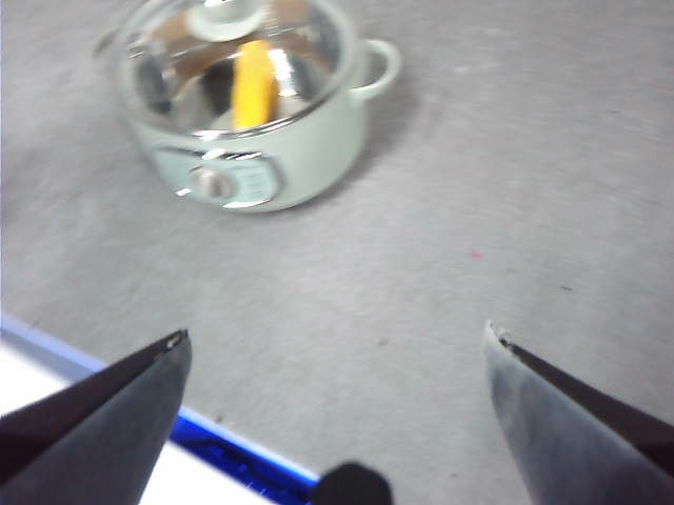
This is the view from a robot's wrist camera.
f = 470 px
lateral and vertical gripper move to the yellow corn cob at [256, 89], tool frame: left: 9 centimeters, up: 5 centimeters
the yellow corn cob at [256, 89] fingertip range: 42 centimeters
